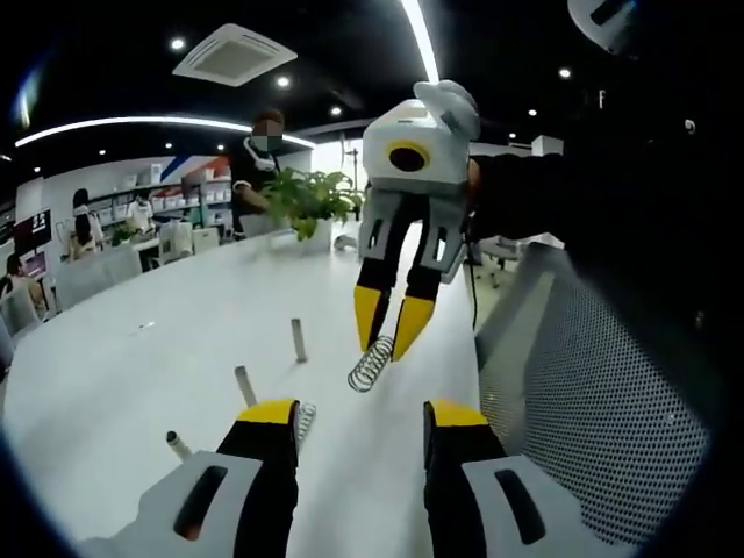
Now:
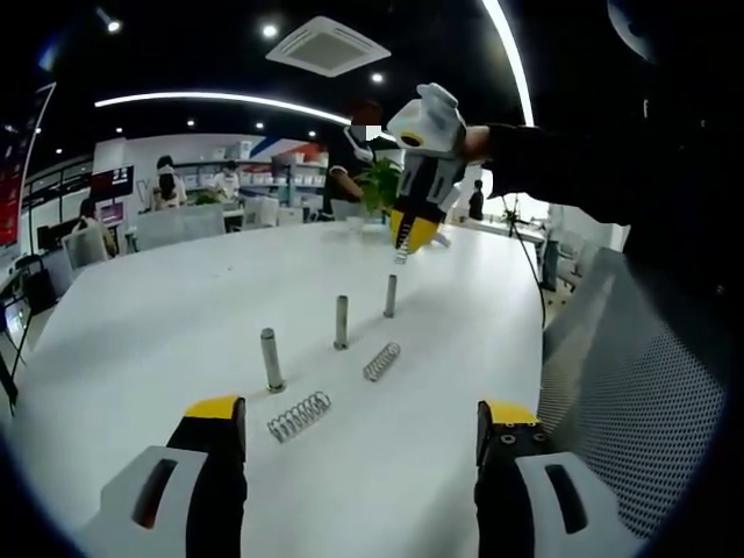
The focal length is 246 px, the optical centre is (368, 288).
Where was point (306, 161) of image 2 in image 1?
[216, 176]
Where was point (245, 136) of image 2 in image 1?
[155, 158]
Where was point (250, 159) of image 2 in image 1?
[161, 183]
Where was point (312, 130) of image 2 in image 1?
[220, 144]
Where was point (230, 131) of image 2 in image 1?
[141, 155]
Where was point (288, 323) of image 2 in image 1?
[201, 392]
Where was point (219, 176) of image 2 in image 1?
[132, 205]
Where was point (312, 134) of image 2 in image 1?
[220, 147]
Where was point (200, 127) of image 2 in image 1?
[112, 154]
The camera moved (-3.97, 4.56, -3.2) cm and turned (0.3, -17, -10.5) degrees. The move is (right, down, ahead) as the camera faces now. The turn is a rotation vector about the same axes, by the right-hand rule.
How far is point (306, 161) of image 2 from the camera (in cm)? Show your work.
In image 1: (216, 176)
Lens distortion: too large to triangulate
Depth by eye ~ 422.1 cm
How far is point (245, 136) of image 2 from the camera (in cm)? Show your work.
In image 1: (155, 158)
Lens distortion: too large to triangulate
Depth by eye ~ 348.8 cm
